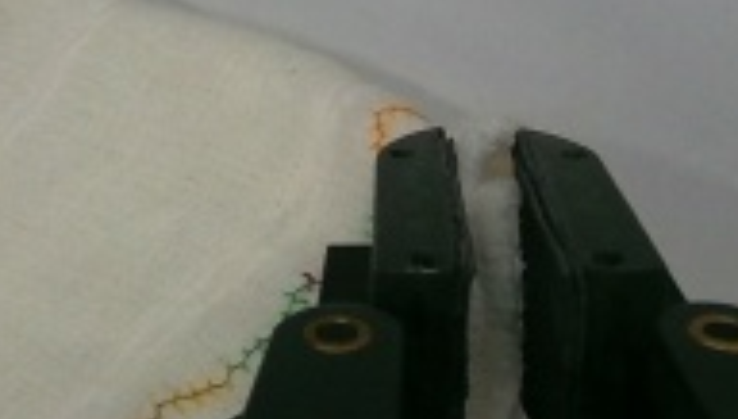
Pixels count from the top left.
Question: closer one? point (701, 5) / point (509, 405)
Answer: Point (509, 405).

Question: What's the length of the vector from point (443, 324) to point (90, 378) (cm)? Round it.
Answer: 4 cm.

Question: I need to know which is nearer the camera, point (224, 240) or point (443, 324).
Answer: Point (443, 324).

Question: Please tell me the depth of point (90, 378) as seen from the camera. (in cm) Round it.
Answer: 10 cm.

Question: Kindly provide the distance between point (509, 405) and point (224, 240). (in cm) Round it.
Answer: 4 cm.

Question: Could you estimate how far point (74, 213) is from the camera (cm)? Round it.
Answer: 11 cm.

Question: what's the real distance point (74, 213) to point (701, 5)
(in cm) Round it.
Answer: 11 cm.

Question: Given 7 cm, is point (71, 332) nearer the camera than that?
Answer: Nope.

